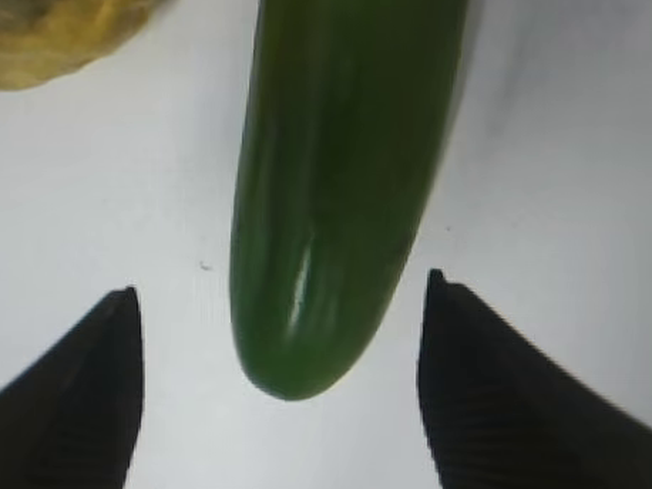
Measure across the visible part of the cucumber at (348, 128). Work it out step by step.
Real span: about 4.9 cm
Edge pixels: (247, 116), (445, 141)
Span in the image = sqrt((445 - 247)^2 + (141 - 116)^2) = 200 px
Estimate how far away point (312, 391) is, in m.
0.179
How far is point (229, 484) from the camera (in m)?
0.215
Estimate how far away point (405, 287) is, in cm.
19.6
